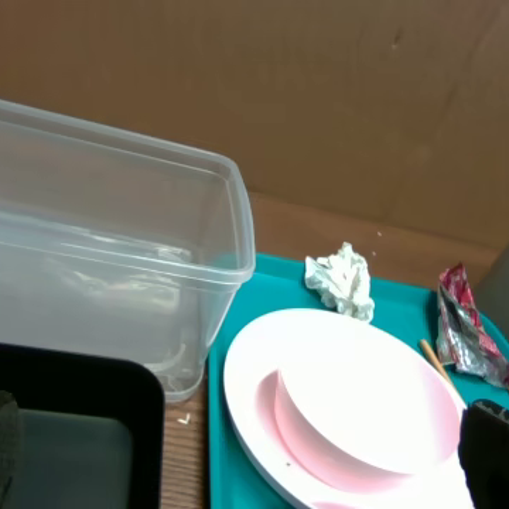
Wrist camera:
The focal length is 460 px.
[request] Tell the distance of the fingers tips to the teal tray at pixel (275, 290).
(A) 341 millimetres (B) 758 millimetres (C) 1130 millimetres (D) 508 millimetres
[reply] (A) 341 millimetres
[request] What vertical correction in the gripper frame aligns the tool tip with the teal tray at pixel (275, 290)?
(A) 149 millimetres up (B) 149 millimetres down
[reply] (B) 149 millimetres down
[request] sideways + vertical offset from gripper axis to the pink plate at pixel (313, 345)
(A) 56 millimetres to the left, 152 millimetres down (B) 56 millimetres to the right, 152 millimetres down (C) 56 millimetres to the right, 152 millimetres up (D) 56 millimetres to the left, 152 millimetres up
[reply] (B) 56 millimetres to the right, 152 millimetres down
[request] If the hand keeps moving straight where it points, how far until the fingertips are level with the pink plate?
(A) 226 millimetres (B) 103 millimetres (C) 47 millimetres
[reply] (A) 226 millimetres
